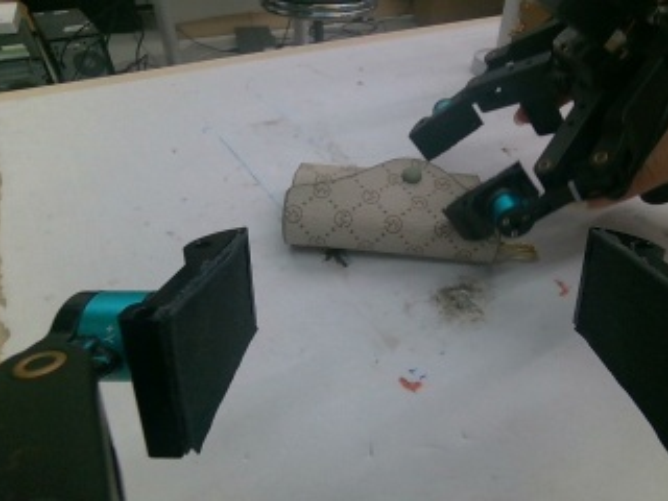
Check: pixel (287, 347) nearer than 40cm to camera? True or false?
True
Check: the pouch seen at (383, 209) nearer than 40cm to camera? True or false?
True
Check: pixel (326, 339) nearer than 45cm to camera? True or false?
True
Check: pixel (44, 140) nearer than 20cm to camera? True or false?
False
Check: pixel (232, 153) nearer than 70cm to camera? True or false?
True
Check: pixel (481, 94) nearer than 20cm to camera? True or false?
False
